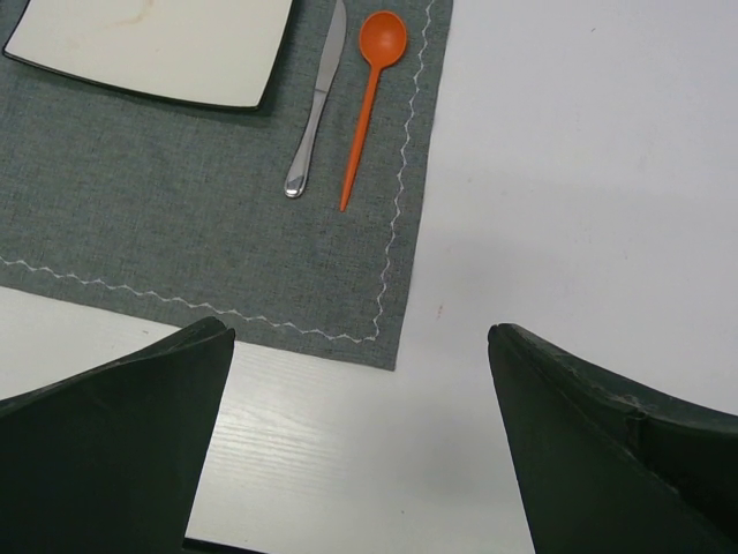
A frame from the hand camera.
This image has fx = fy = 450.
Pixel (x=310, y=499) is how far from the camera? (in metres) 0.348 m
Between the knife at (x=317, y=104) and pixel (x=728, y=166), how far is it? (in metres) 0.369 m
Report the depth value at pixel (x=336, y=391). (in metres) 0.360 m
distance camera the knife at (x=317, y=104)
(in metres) 0.389 m
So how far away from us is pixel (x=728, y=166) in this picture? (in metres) 0.400 m
